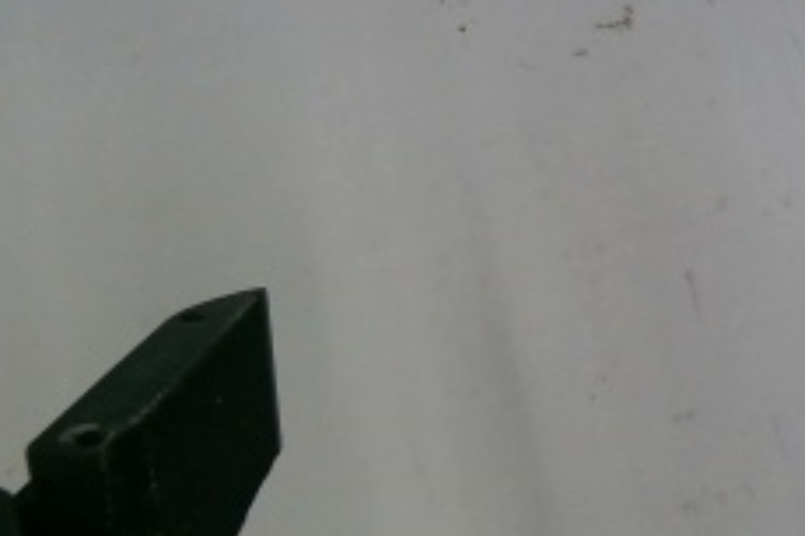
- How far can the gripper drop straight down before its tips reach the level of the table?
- 0.128 metres.
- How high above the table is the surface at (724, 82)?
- 0.000 metres.
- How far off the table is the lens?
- 0.239 metres.
